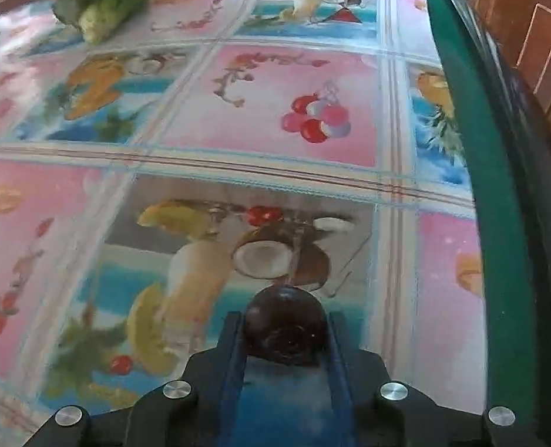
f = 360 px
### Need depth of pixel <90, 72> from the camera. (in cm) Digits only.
26.2

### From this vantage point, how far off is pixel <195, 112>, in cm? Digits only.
21.1

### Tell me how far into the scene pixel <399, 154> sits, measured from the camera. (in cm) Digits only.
18.0

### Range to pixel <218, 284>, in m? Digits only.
0.142

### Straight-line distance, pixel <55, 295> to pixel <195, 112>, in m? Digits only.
0.132

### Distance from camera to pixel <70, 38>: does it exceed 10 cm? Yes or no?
yes

